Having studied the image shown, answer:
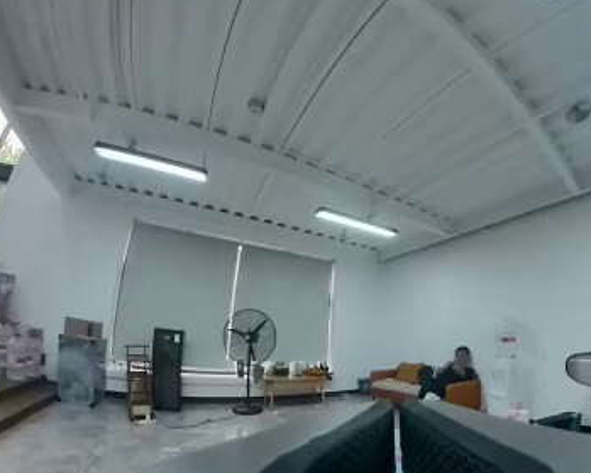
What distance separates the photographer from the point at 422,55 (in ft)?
4.382

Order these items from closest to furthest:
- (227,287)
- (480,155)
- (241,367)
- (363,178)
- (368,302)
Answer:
(480,155)
(363,178)
(241,367)
(227,287)
(368,302)

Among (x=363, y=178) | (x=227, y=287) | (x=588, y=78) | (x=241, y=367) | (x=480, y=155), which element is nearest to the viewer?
(x=588, y=78)

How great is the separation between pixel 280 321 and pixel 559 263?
4.082 m

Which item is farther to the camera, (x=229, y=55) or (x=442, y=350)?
(x=442, y=350)

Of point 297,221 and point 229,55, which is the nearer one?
point 229,55

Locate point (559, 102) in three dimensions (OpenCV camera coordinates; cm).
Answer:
(178.7, -110.2, 112.1)

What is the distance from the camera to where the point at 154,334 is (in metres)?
3.111

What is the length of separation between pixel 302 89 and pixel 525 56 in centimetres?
155.4

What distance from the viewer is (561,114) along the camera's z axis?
120.9cm

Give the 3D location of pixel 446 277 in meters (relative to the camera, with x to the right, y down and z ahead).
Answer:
(2.183, 0.583, 3.273)

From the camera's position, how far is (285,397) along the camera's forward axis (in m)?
3.815

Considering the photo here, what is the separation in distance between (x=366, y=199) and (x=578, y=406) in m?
3.326

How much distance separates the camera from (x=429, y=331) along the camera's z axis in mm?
3336

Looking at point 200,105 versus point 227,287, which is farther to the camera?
point 227,287

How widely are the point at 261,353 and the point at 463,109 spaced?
11.604ft

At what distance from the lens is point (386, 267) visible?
4.666 meters

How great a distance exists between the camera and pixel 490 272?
2.607m

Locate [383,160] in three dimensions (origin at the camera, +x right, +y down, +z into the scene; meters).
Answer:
(0.834, -0.783, 2.424)

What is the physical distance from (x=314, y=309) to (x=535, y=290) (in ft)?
11.312

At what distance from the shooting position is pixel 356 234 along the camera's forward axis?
14.472 ft

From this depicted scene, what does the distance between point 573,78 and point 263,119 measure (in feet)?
7.943

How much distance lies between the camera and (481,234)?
285.1 centimetres
